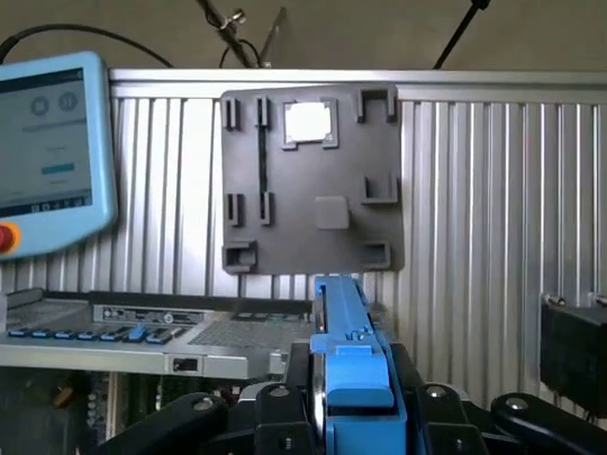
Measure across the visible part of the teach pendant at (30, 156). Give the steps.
Physical span ≈ 22.6 cm
Opposite edges: (24, 61), (38, 254)
Apparent span = sqrt((38 - 24)^2 + (254 - 61)^2) = 194 px
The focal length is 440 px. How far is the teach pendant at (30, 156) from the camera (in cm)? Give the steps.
Distance = focal length * physical span / apparent span = 440 * 22.6 / 194 = 51.3 cm
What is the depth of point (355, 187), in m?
0.508
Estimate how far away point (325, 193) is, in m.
0.510
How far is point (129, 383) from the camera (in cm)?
49.9
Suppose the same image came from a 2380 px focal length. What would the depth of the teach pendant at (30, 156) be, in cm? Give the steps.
Distance = focal length * physical span / apparent span = 2380 * 22.6 / 194 = 277.3 cm
